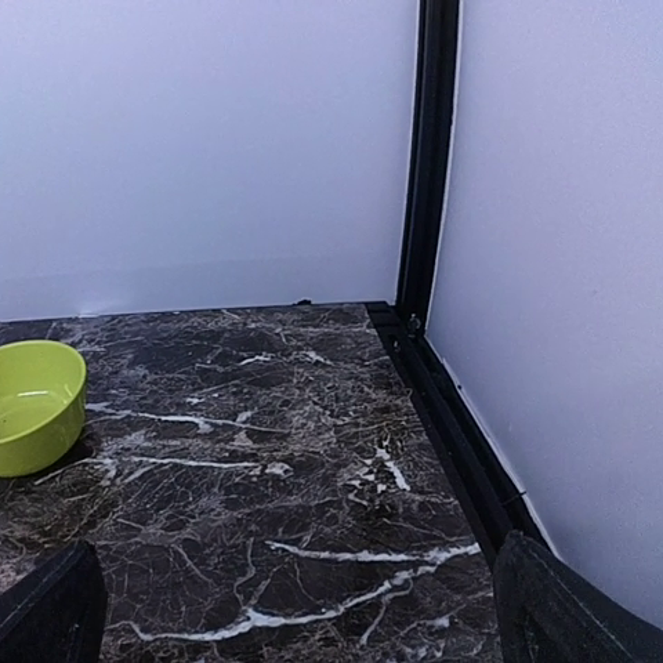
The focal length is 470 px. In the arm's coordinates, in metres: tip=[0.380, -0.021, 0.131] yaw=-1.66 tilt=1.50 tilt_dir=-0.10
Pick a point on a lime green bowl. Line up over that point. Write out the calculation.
Lime green bowl: pixel (10, 410)
Spot straight below the gripper: below the image
Offset right in the image ≈ -0.210 m
Offset up in the image ≈ 0.176 m
Image right, in the arm's axes = (cos(yaw), sin(yaw)) = (cos(-1.66), sin(-1.66)) = (-0.089, -0.996)
Image up, in the arm's axes = (-sin(yaw), cos(yaw)) = (0.996, -0.089)
Move = offset right × image right + offset up × image up = -0.210 × (-0.089, -0.996) + 0.176 × (0.996, -0.089) = (0.194, 0.193) m
Target = tip + move = (0.380, -0.021) + (0.194, 0.193) = (0.574, 0.172) m
Distance to move = √(0.194² + 0.193²) = 0.274 m
Lined up already (within 0.02 m)? 0.274 ≥ 0.02, so no
